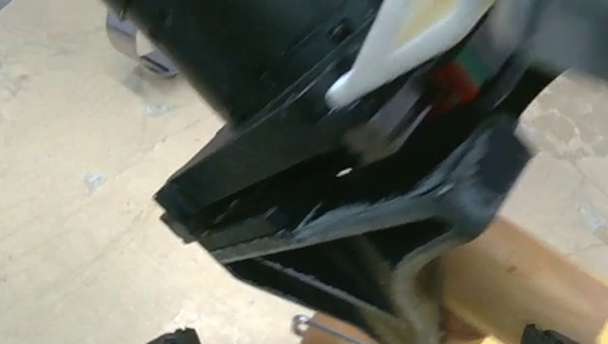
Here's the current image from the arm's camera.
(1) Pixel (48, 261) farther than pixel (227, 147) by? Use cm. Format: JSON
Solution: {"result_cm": 27.0}
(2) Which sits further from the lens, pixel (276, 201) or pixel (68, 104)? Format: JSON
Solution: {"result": "pixel (68, 104)"}
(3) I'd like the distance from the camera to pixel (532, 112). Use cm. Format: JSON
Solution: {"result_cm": 39.6}
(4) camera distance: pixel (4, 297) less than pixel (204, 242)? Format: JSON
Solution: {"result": false}
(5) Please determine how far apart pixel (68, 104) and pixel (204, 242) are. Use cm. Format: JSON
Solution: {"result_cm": 34.8}
